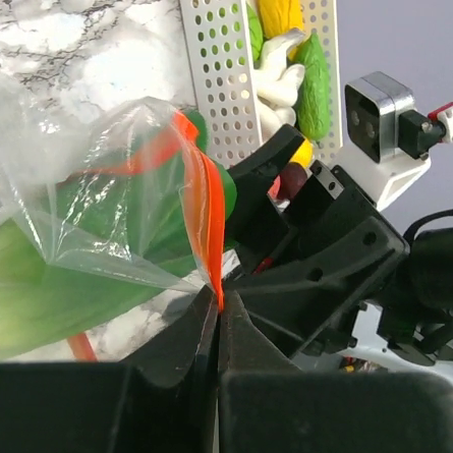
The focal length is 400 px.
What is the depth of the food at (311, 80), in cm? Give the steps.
Real span ~ 12.8 cm
Opposite edges: (310, 36), (314, 139)
Span in the image = sqrt((314 - 310)**2 + (139 - 36)**2) = 103 px
Distance = focal length * real span / span in the image = 400 * 12.8 / 103 = 49.7 cm
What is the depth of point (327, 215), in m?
0.248
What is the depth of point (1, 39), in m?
0.274
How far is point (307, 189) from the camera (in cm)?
28.4
